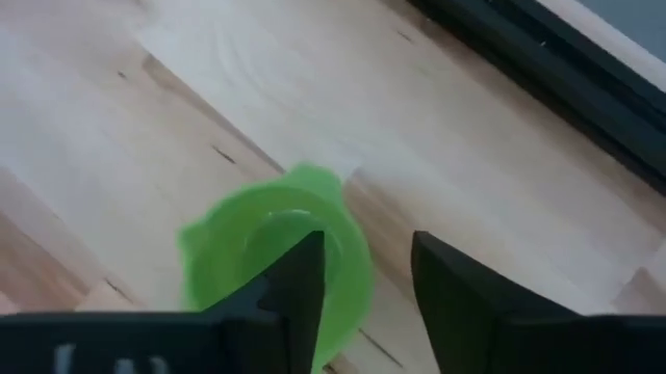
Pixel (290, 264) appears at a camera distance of 79 millimeters.
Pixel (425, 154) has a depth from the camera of 146 millimeters.
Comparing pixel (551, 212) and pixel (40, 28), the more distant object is pixel (40, 28).
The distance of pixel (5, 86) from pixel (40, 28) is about 33 millimeters.
